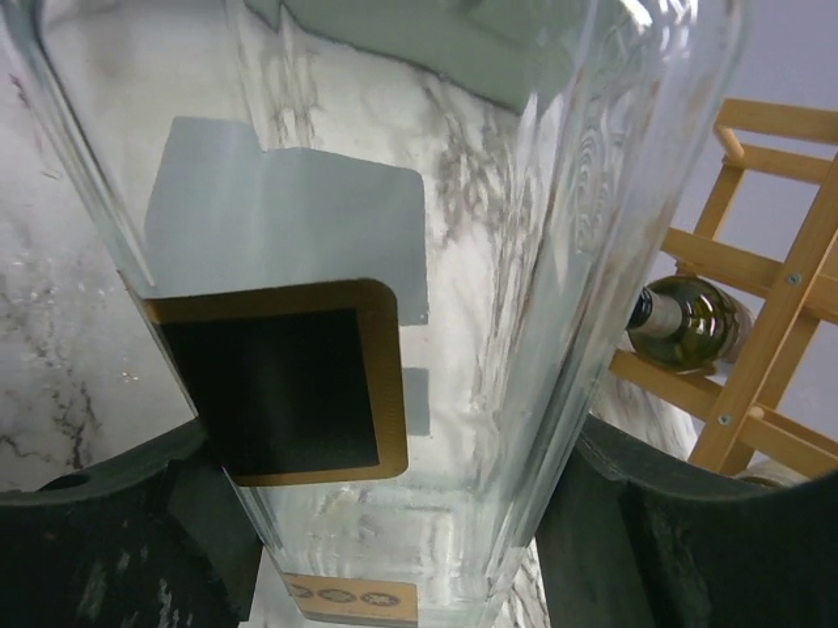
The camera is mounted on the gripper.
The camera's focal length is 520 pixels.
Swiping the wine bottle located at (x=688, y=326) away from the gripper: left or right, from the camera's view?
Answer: right
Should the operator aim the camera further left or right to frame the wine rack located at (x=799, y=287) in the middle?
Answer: right
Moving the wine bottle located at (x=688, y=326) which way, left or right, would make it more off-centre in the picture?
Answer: right
